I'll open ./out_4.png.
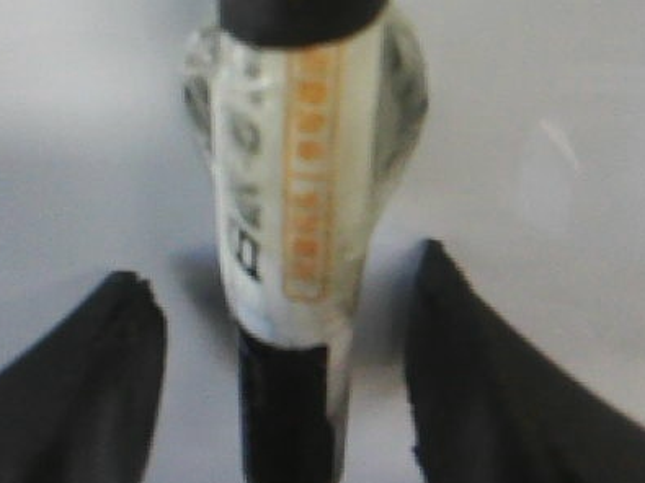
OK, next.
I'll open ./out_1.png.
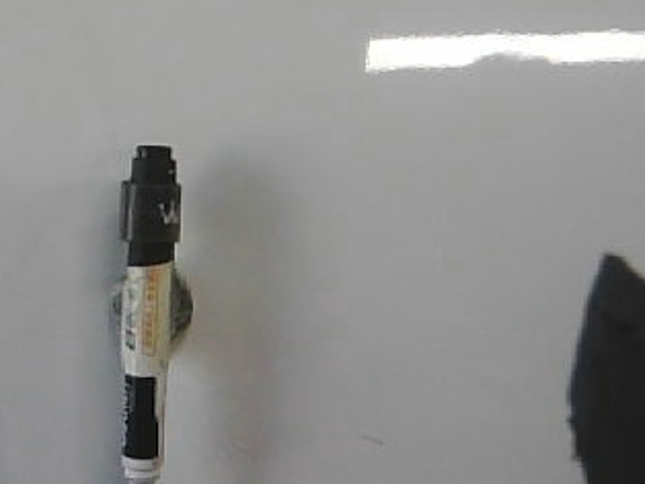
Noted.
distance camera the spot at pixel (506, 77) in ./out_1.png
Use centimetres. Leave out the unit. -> 37.7
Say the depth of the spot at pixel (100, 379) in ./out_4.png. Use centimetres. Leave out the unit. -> 9.3
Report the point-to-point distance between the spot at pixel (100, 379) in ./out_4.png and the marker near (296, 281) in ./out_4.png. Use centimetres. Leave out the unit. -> 2.5
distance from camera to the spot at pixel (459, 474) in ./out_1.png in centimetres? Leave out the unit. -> 39.1
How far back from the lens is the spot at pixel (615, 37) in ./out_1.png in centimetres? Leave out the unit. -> 37.6
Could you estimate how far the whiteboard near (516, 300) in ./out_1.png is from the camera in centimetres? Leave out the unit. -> 38.5
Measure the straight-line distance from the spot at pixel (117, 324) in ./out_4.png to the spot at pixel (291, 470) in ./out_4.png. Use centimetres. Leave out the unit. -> 3.7
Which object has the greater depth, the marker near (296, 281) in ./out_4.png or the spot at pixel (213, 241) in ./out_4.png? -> spot at pixel (213, 241) in ./out_4.png
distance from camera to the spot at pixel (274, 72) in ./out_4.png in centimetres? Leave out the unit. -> 7.8
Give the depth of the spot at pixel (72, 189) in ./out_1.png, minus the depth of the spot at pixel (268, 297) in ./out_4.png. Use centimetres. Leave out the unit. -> 27.9
